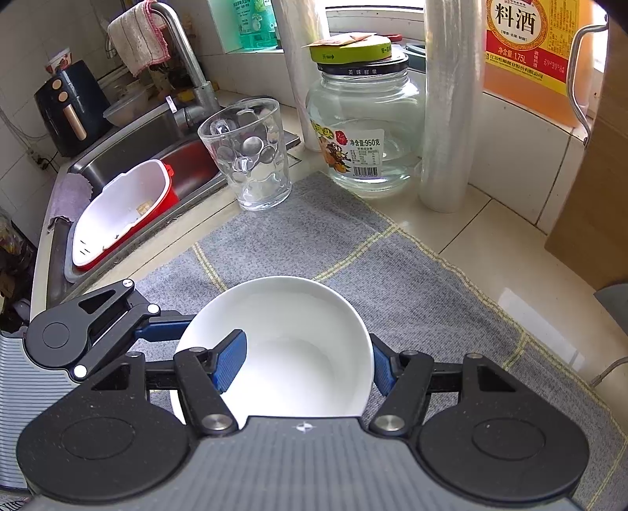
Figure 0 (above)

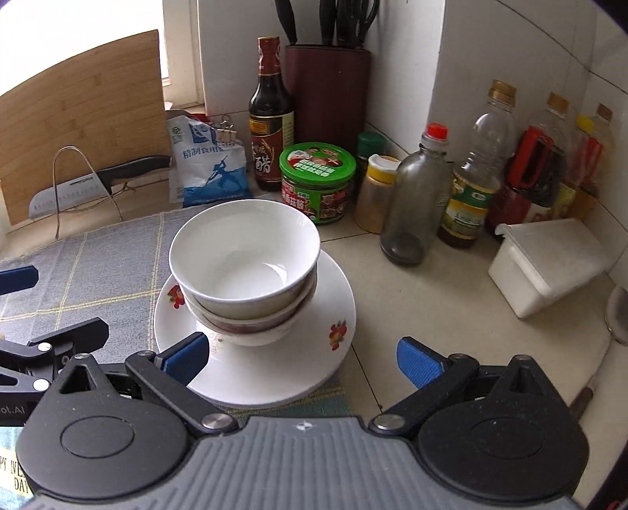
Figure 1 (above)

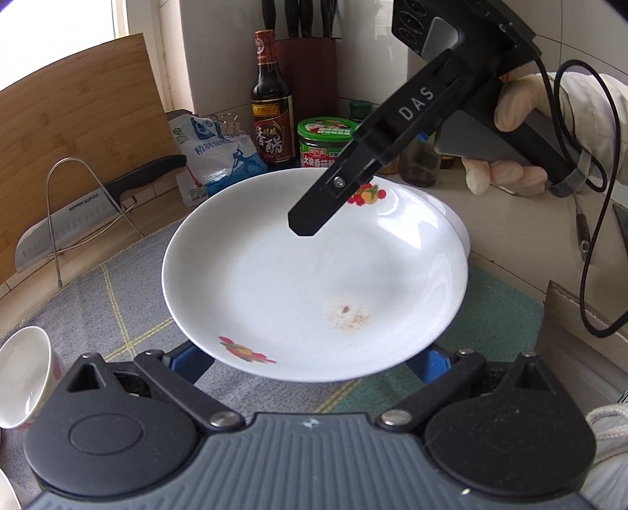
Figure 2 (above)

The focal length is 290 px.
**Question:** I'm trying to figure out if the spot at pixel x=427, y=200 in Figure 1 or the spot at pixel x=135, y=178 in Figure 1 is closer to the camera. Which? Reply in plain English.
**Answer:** The spot at pixel x=427, y=200 in Figure 1, by the look of it.

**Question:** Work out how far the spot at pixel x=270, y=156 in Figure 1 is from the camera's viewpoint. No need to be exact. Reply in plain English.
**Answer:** About 0.41 metres.

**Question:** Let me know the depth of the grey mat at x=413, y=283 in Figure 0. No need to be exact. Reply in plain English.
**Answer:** The depth is 0.21 metres.

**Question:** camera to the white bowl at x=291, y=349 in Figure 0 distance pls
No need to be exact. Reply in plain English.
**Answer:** It's about 0.15 metres away.

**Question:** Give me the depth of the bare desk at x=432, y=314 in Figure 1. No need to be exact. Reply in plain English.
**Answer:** 0.28 metres or so.

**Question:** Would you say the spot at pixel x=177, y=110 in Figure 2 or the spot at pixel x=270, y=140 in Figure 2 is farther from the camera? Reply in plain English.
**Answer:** My answer is the spot at pixel x=270, y=140 in Figure 2.

